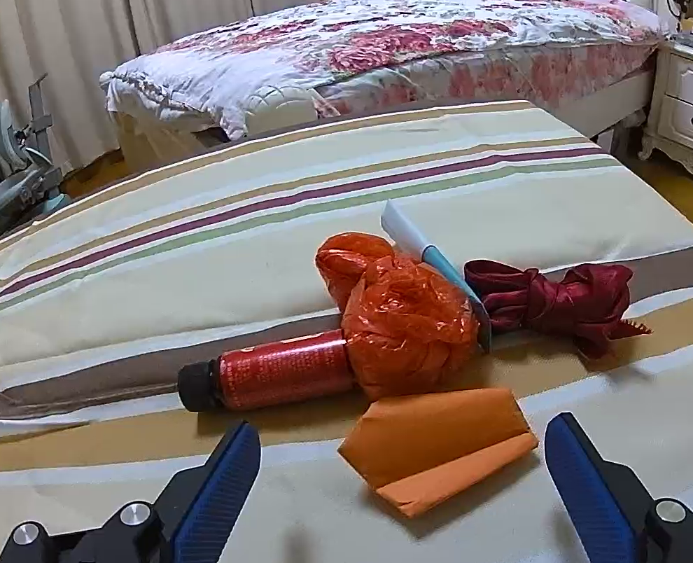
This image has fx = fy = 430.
Operator: What's the distance from my viewpoint to the striped bed at pixel (186, 233)?
Robot: About 27.8 centimeters
Operator: What's the camera's distance to the folded orange paper at pixel (438, 446)?
Robot: About 12.4 centimeters
Operator: What's the z-distance of the orange plastic bag at pixel (402, 317) from the camera?
Robot: About 13.0 centimeters
Operator: From where this photo was taken, how far away is the red bottle at pixel (274, 370)?
Robot: About 15.0 centimeters
Operator: Between the light blue tube at pixel (419, 244) and the dark red ribbon at pixel (556, 297), which is nearer the lens?
Robot: The dark red ribbon
Operator: Guess how far pixel (61, 111) is from the lens.
Robot: About 206.2 centimeters
Operator: Say the depth of pixel (424, 505).
Robot: About 11.4 centimeters
Operator: camera to pixel (523, 417) distance pls
Robot: About 12.7 centimeters
